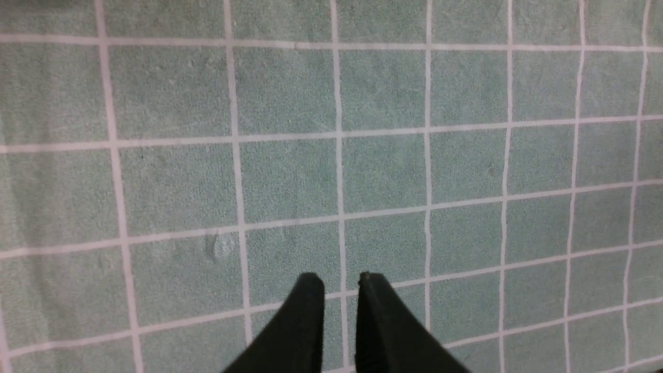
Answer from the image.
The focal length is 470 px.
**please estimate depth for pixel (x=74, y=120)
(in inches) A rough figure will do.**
7

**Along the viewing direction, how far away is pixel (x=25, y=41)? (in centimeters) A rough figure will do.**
17

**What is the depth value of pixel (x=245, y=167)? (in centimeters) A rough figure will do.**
20

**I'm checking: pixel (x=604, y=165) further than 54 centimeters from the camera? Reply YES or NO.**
NO

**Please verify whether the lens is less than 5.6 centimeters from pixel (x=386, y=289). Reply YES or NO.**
NO

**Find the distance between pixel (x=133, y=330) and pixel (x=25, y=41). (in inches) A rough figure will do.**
5

